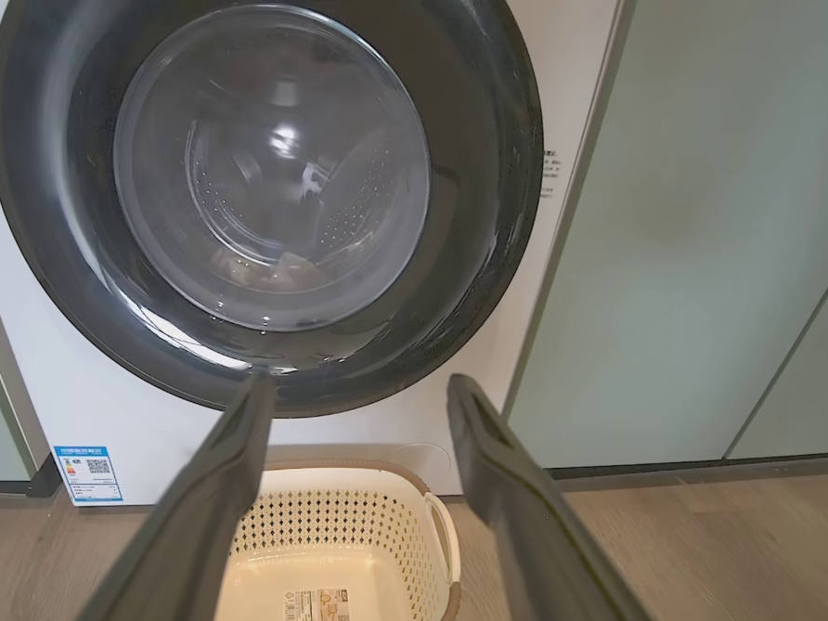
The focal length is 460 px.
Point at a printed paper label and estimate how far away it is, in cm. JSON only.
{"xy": [316, 615], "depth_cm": 53.3}
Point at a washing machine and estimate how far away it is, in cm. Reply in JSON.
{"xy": [259, 174], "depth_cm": 44.2}
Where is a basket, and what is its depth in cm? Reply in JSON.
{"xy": [342, 572], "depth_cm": 58.1}
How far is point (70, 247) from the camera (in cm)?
42.4
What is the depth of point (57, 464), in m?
0.57
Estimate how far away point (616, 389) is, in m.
0.61
